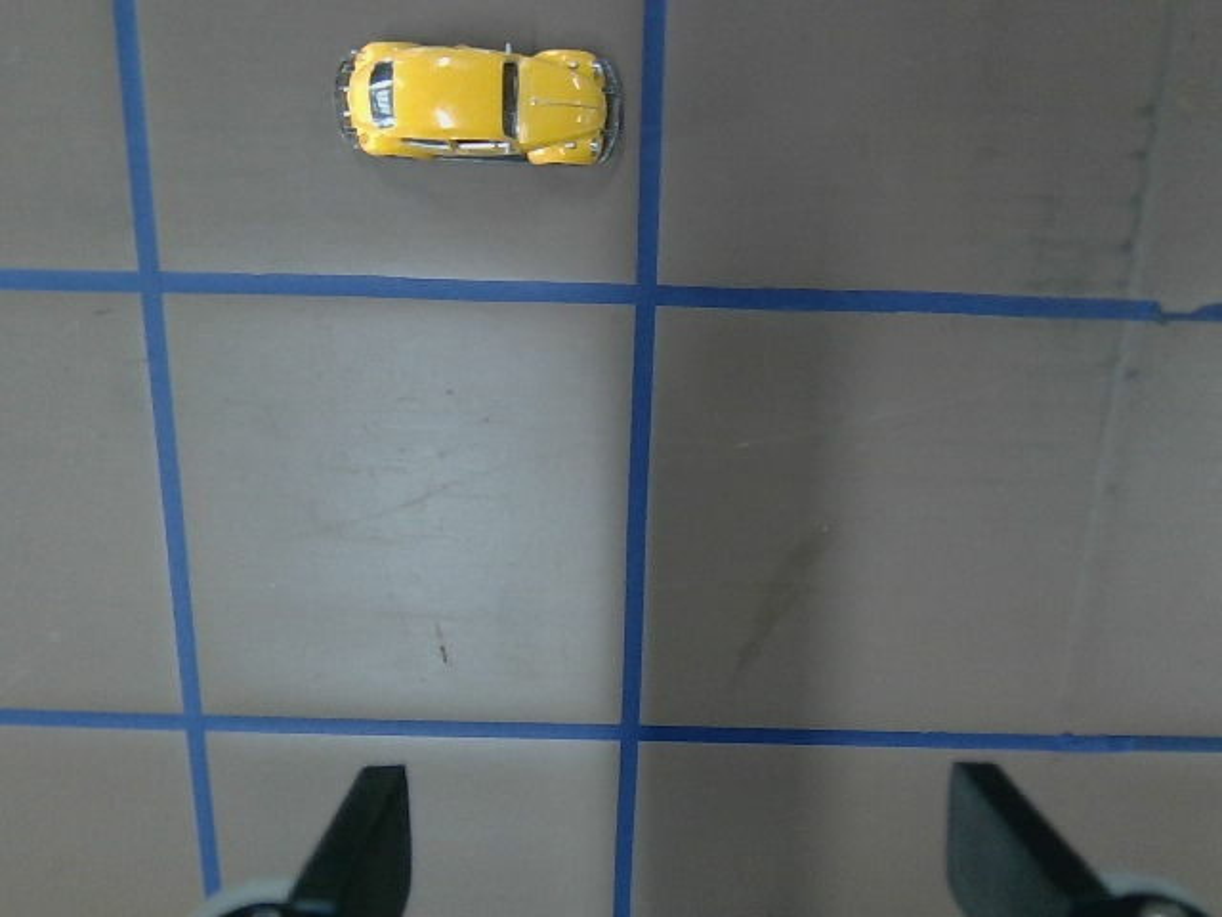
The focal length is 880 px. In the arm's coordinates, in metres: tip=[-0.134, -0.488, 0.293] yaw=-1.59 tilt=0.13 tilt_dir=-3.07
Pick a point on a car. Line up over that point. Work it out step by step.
Car: pixel (409, 100)
Going straight down, the gripper lands at: (632, 435)
Error right in the picture ≈ -0.094 m
Error up in the picture ≈ 0.155 m
Picture right, in the arm's axes = (cos(yaw), sin(yaw)) = (cos(-1.59), sin(-1.59)) = (-0.019, -1.000)
Picture up, in the arm's axes = (-sin(yaw), cos(yaw)) = (1.000, -0.019)
Move = error right · picture right + error up · picture up = -0.094 · (-0.019, -1.000) + 0.155 · (1.000, -0.019) = (0.157, 0.091) m
New position = tip + move = (-0.134, -0.488) + (0.157, 0.091) = (0.023, -0.397) m
Length of the move = √(0.157² + 0.091²) = 0.181 m
Lined up already (within 0.02 m)? 0.181 ≥ 0.02, so no
